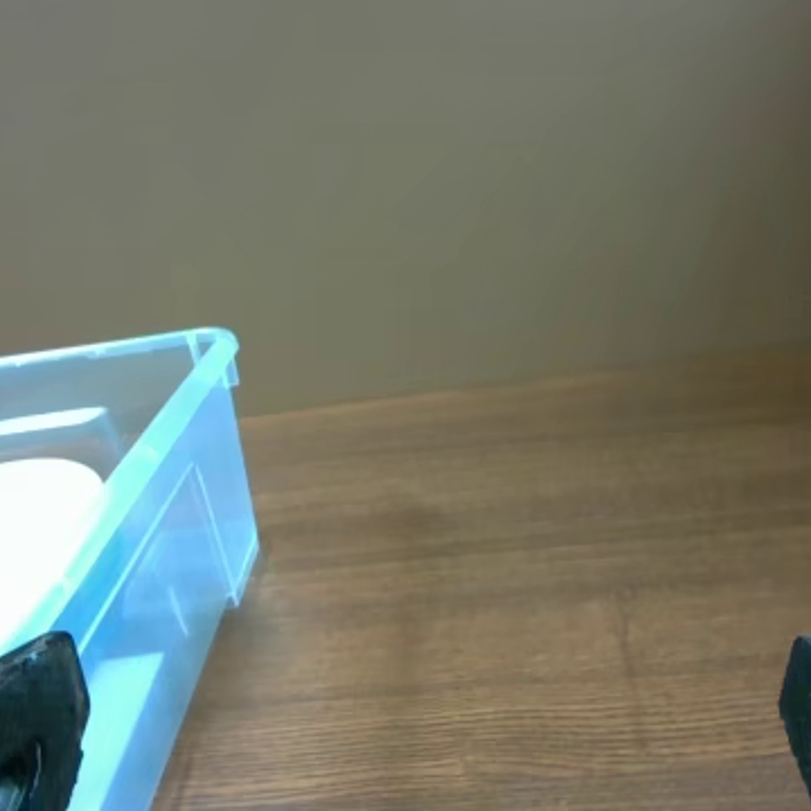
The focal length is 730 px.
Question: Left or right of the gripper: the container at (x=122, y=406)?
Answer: With the gripper as reference, the container sits to the left.

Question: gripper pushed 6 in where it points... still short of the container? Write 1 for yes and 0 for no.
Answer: 1

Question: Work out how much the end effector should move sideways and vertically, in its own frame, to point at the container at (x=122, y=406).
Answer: In gripper coordinates, pointing the fingers straight at the container at (x=122, y=406) calls for a shift of 7.9 in to the left and 4.4 in down.

